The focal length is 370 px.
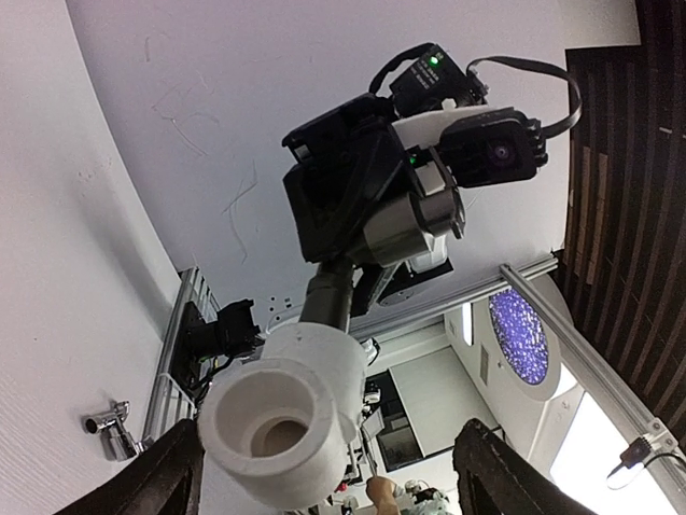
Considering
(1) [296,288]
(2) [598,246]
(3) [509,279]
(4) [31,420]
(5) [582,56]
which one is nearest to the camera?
(4) [31,420]

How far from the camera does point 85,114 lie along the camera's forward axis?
17.92 inches

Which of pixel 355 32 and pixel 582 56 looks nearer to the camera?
pixel 355 32

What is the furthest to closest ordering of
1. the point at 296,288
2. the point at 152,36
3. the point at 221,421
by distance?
the point at 296,288 > the point at 152,36 > the point at 221,421

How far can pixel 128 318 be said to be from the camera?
1.509 ft

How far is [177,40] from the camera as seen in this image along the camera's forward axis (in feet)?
1.68

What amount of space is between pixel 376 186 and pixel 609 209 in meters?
2.47

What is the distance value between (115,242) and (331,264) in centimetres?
47.3

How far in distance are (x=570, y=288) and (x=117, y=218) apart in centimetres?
306.5

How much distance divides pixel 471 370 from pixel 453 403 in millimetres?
536

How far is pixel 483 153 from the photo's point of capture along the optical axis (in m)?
0.17

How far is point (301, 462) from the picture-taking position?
71mm

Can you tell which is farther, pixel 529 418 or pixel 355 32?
pixel 529 418

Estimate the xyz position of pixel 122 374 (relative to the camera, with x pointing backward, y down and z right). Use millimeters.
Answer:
(-400, 153, -284)

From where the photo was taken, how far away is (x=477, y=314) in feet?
14.22

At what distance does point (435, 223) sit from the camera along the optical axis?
0.15 meters

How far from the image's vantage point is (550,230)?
875 millimetres

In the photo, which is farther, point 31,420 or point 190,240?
point 190,240

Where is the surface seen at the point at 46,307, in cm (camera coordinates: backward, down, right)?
(-29.6, 5.4, -31.0)

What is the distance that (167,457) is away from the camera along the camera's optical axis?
0.07 meters

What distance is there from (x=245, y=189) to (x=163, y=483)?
65.5cm

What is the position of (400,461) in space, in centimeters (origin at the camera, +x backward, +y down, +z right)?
(-450.6, 281.7, 80.1)

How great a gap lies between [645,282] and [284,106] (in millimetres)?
2354
